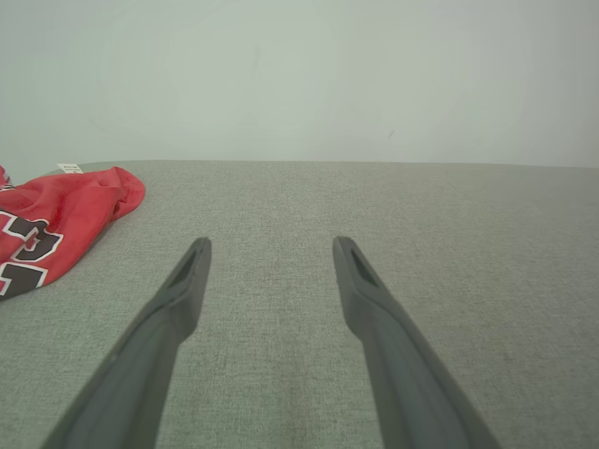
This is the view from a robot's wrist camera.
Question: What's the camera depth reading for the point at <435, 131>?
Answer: 0.639 meters

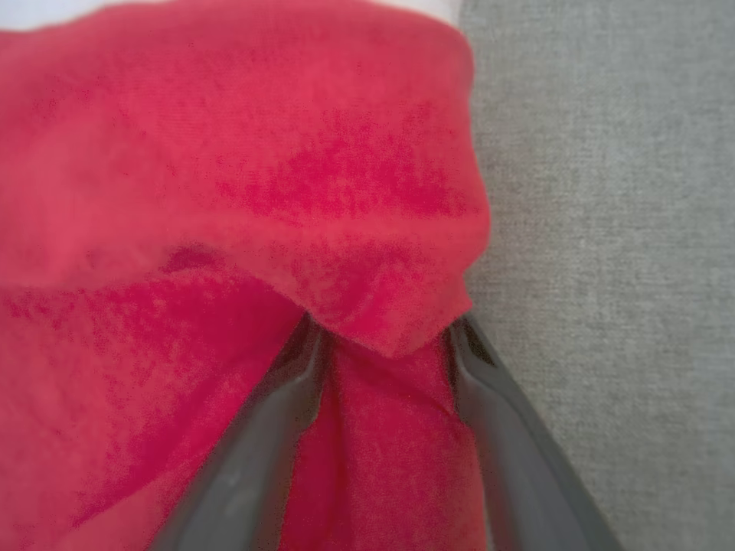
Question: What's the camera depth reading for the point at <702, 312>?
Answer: 0.072 meters

